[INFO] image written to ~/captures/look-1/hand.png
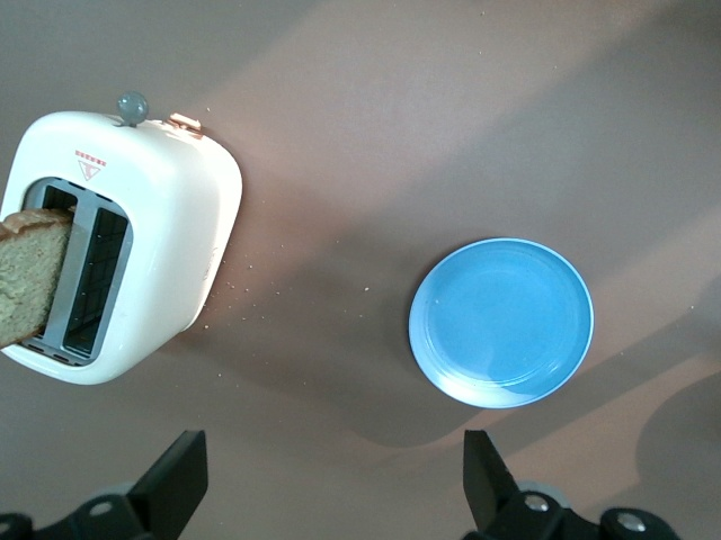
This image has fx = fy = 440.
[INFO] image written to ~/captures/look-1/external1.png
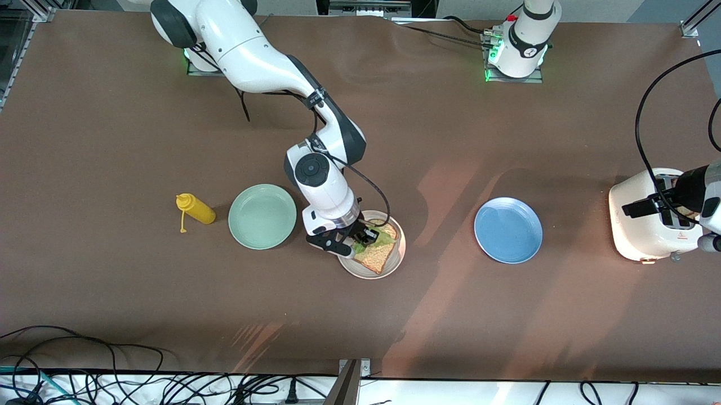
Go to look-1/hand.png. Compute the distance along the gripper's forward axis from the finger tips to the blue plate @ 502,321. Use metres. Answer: Depth-wise, along the approach, the blue plate @ 502,321 lies in front of the fingers by 0.333 m.
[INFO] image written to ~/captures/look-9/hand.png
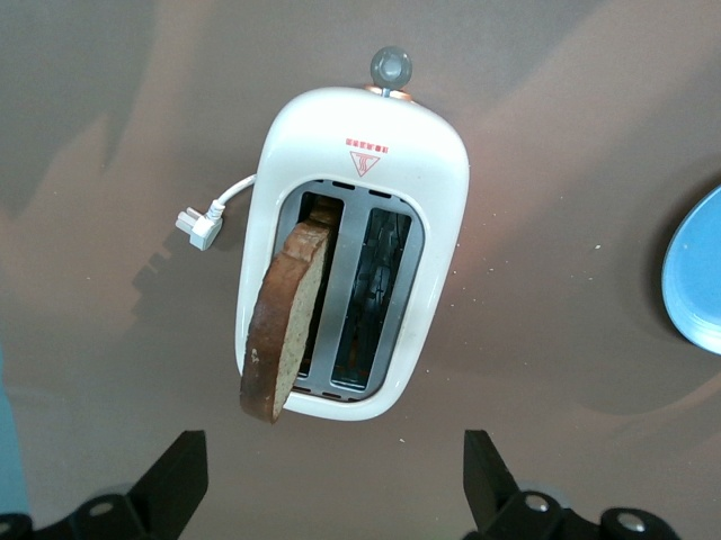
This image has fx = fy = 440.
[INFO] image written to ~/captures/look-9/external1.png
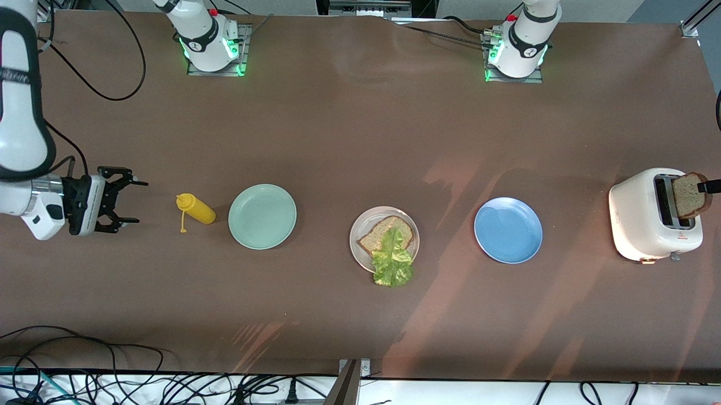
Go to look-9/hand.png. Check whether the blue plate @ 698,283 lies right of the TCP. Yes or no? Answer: Yes.
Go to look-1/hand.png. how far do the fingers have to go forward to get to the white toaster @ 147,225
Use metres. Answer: The along-axis distance from the fingertips to the white toaster @ 147,225 works out to 0.173 m.
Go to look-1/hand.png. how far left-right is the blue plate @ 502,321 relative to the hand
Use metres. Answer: Compared with the fingertips, the blue plate @ 502,321 sits off to the side by 0.167 m right.
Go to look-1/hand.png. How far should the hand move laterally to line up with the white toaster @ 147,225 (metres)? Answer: For the fingers to line up with the white toaster @ 147,225, the hand should shift 0.154 m left.
